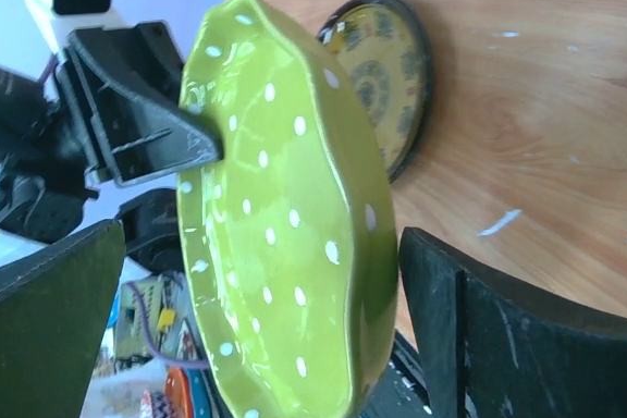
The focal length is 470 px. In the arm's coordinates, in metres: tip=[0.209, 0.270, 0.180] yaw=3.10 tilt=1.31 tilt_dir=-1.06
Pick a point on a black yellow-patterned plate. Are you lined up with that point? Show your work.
Black yellow-patterned plate: at (373, 35)
Where the gripper would land if lowered straight down: (575, 224)
Gap right in the image ≈ -0.134 m
Gap up in the image ≈ 0.140 m
Image right, in the arm's axes = (cos(yaw), sin(yaw)) = (cos(3.10), sin(3.10)) = (-0.999, 0.042)
Image up, in the arm's axes = (-sin(yaw), cos(yaw)) = (-0.042, -0.999)
Move = gap right * image right + gap up * image up = -0.134 * (-0.999, 0.042) + 0.140 * (-0.042, -0.999) = (0.128, -0.145) m
Target = tip + move = (0.209, 0.270) + (0.128, -0.145) = (0.337, 0.125) m
Length of the move = sqrt(0.128^2 + (-0.145)^2) = 0.193 m
Lined up (within 0.02 m)? 0.193 >= 0.02, so no
